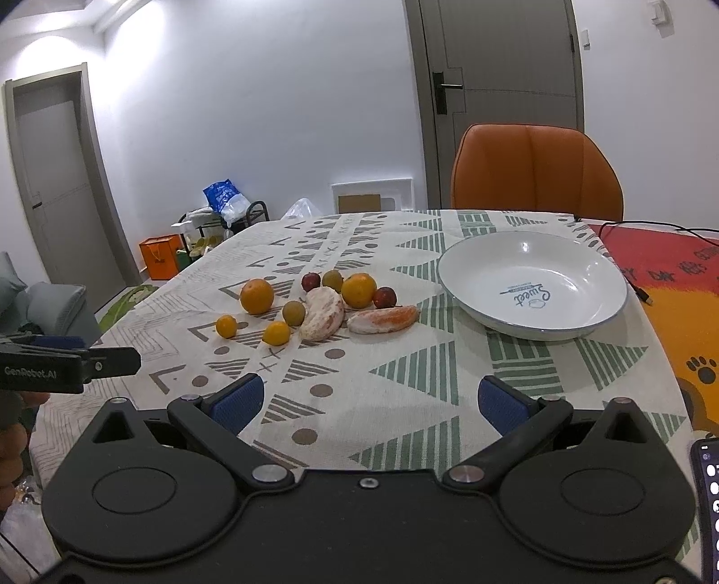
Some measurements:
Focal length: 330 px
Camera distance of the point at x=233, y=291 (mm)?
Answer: about 430 mm
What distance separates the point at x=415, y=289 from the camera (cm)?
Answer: about 38.2 cm
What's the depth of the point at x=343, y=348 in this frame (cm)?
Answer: about 31.2 cm
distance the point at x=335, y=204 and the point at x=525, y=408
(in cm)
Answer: about 188.5 cm
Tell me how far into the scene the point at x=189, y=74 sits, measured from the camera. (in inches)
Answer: about 63.7 in
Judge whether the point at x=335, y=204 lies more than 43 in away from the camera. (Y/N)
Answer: Y
